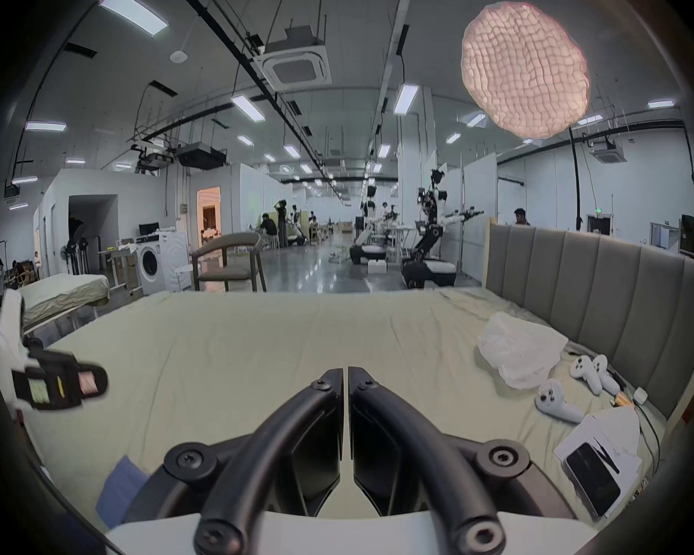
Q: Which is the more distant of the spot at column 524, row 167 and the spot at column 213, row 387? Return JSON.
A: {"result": "spot at column 524, row 167"}
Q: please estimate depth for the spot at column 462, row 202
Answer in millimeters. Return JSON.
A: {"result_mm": 3091}
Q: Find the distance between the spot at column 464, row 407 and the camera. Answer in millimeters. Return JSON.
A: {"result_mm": 340}
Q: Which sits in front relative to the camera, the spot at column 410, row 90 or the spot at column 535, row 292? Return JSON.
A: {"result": "spot at column 535, row 292"}
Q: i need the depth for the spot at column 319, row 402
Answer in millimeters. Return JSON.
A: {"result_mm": 72}
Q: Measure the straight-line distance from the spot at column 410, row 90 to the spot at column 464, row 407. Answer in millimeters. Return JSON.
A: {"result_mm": 4596}
